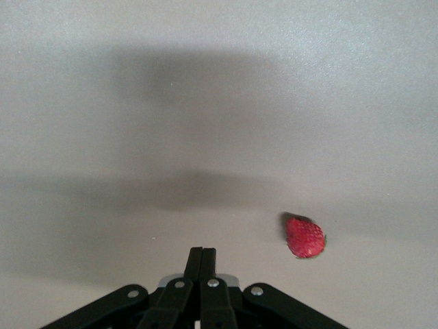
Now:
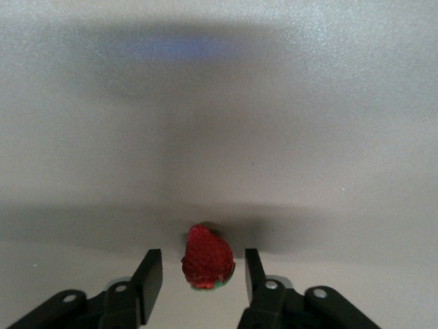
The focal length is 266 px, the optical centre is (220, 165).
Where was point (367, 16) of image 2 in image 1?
[415, 86]
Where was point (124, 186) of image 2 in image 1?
[237, 183]
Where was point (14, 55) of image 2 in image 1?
[185, 94]
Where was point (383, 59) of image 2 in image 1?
[423, 111]
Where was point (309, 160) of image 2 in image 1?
[368, 172]
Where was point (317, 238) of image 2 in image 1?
[367, 228]
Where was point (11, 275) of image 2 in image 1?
[135, 245]
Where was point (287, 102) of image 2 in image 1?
[358, 134]
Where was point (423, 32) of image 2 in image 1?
out of view
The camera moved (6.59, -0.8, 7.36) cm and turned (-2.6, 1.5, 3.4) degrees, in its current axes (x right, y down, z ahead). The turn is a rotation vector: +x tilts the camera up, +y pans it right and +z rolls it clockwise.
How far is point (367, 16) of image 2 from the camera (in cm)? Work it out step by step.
In image 1: (415, 86)
Lens distortion: small
With the camera's turn undone = (415, 86) rotated by (2.6, -1.5, -3.4) degrees = (402, 63)
Disparity in y = 63 − 16 = 47 px
Pixels from centre = 63 − 165 = -102 px
Depth = (focal length × move down − pixels from centre × move ahead) / disparity = (266 × (-0.8) − (-102) × 7.36) / 47 = (-212.8 − (-750.72)) / 47 = 537.92 / 47 = 11.4 cm
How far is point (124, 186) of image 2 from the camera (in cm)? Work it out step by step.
In image 1: (237, 183)
Lens distortion: small
With the camera's turn undone = (237, 183) rotated by (2.6, -1.5, -3.4) degrees = (231, 170)
Disparity in x = 231 − 124 = 107 px
Pixels from centre = 231 − 220 = 11 px
Depth = (focal length × move right − pixels from centre × move ahead) / disparity = (266 × 6.59 − 11 × 7.36) / 107 = (1752.94 − 80.96) / 107 = 1671.98 / 107 = 15.6 cm
